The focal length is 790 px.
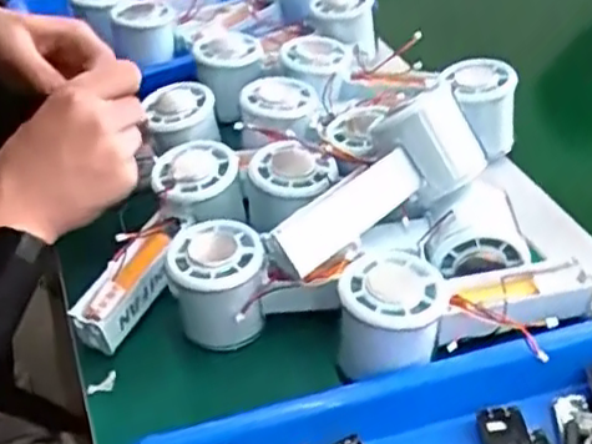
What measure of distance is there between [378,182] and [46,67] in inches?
12.12

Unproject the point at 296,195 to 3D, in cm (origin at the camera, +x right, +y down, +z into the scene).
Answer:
(0.0, -1.7, 51.4)

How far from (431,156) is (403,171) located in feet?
0.071

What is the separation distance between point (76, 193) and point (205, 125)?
0.139 meters

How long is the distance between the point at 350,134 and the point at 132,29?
298 mm

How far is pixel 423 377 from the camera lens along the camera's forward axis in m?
0.418

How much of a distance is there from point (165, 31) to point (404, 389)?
0.471 meters

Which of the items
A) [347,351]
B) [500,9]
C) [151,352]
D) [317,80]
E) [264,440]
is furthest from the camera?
[500,9]

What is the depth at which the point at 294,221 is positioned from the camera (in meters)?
0.468

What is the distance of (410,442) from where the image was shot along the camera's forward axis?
415 millimetres

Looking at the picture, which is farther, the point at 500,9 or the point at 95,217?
the point at 500,9

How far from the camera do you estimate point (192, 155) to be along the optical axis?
0.539 m

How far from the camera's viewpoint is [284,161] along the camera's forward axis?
52.5cm

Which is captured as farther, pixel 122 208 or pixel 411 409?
pixel 122 208

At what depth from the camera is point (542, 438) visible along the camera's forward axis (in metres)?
0.402

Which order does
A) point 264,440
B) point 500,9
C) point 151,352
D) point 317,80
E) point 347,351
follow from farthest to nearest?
point 500,9
point 317,80
point 151,352
point 347,351
point 264,440

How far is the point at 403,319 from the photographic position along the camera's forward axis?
0.407m

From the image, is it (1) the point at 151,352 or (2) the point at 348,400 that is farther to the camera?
(1) the point at 151,352

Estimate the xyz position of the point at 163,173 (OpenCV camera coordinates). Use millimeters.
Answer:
(-88, -32, 527)

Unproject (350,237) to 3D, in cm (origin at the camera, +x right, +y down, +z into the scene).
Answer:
(3.3, 0.9, 47.3)

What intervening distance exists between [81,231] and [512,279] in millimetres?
270

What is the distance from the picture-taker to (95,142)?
512 millimetres

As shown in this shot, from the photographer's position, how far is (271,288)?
460mm
